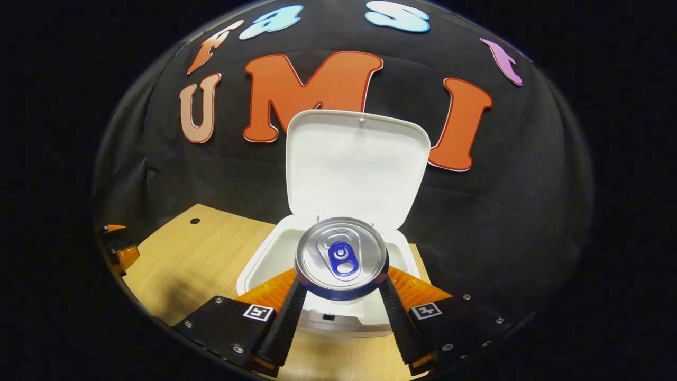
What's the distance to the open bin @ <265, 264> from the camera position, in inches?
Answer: 6.5 in
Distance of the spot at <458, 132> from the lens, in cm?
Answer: 31.2 cm
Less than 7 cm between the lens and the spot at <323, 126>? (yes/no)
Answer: No
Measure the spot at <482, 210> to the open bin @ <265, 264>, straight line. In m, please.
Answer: 0.614 m
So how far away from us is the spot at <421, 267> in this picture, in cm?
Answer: 46.5 cm
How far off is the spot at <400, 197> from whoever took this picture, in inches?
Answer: 8.4 in
